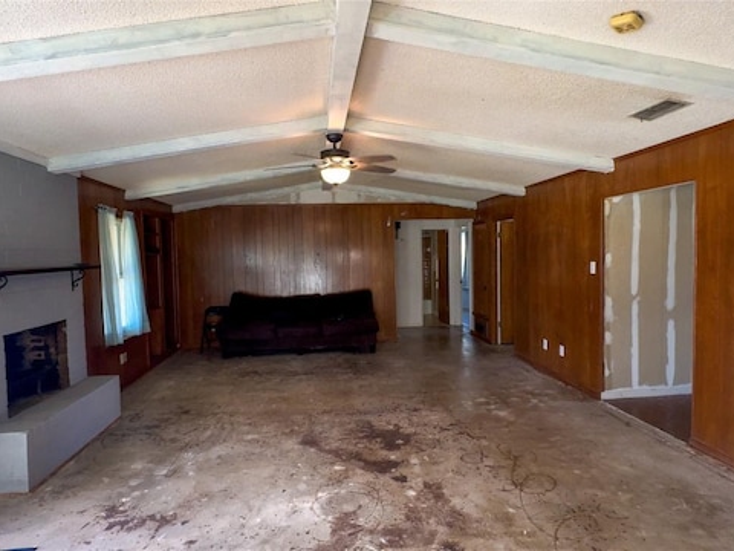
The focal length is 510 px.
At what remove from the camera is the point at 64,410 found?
352 centimetres

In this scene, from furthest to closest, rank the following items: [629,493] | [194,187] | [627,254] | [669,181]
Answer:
[194,187] → [627,254] → [669,181] → [629,493]

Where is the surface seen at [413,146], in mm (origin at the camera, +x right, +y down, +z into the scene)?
(438, -1217, 4760)

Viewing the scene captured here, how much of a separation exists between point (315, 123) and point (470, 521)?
3016mm

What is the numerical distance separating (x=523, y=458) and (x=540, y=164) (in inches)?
104

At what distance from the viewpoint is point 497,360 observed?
258 inches

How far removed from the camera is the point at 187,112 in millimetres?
3358

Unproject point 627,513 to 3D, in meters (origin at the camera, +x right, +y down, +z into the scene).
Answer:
(1.40, 1.28, 2.72)

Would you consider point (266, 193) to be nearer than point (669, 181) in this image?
No

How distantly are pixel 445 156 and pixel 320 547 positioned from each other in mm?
3756

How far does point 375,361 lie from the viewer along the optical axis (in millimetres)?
6653

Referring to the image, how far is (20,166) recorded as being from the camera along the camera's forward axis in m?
3.59

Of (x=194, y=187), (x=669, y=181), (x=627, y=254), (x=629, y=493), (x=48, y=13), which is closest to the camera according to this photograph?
(x=48, y=13)

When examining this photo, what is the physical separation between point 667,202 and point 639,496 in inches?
116

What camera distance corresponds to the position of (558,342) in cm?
556

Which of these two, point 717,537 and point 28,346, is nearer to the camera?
point 717,537

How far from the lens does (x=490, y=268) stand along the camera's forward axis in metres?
7.80

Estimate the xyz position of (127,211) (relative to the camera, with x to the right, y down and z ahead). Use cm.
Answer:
(-269, -71, 566)

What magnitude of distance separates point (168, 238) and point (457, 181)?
14.6ft

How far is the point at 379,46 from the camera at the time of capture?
2651 millimetres

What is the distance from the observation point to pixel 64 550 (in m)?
2.47

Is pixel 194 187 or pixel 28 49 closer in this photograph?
pixel 28 49

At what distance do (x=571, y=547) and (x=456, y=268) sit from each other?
282 inches
